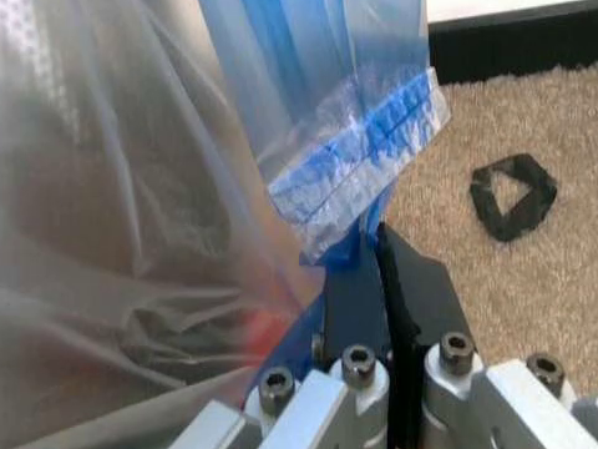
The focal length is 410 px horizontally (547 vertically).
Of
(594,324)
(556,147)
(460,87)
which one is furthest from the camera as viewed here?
(460,87)

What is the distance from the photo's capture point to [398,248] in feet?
0.381

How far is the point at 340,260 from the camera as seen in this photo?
4.49 inches

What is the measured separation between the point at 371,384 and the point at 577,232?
28.1 centimetres

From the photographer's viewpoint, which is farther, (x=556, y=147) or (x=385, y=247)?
(x=556, y=147)

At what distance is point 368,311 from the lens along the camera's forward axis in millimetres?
97

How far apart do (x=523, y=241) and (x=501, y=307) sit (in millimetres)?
48

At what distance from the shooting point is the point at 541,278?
27.5 cm

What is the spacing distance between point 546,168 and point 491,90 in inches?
3.29

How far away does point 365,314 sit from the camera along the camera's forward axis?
96mm

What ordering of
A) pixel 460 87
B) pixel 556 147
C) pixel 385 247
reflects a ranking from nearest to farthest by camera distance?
pixel 385 247
pixel 556 147
pixel 460 87

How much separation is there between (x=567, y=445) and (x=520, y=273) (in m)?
0.256

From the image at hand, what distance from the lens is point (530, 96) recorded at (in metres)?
0.353

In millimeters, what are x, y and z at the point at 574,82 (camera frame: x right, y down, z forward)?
(250, -96, 345)

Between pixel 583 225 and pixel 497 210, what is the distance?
62 mm

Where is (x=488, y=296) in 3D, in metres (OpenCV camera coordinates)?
(0.138, 0.039, 0.280)

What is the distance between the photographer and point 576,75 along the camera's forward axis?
0.348 metres

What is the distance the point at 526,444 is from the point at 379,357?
31 millimetres

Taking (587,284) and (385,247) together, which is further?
(587,284)

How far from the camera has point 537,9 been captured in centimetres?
33.3

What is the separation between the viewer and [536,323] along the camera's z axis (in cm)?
26.1

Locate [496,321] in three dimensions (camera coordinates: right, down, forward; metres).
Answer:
(0.139, 0.051, 0.270)

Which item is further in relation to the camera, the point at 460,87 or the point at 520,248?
the point at 460,87
